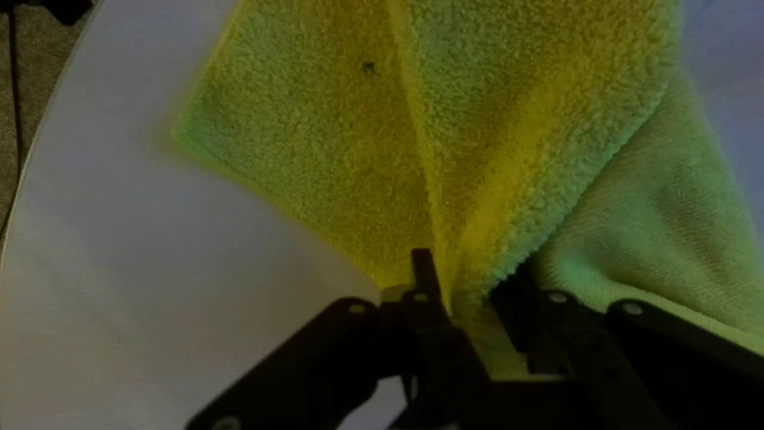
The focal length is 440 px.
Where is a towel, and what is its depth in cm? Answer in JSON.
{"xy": [476, 129], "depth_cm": 16.3}
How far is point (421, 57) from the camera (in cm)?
15.9
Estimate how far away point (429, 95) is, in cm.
16.3
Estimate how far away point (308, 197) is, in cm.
20.3
